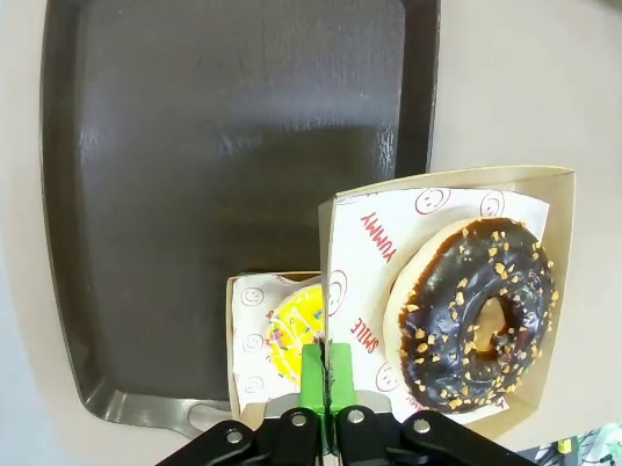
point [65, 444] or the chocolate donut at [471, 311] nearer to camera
the chocolate donut at [471, 311]

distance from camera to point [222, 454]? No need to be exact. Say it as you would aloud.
nine centimetres

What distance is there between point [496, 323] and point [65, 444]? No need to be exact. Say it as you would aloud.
forty-five centimetres

